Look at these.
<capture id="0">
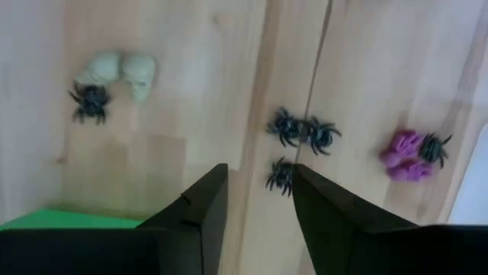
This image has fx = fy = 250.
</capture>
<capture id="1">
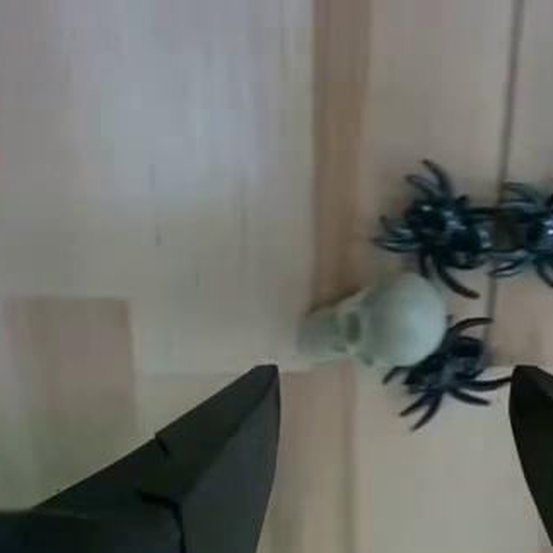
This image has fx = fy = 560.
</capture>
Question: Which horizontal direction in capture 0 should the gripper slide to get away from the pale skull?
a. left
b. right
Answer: b

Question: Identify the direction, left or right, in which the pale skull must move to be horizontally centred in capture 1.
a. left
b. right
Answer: a

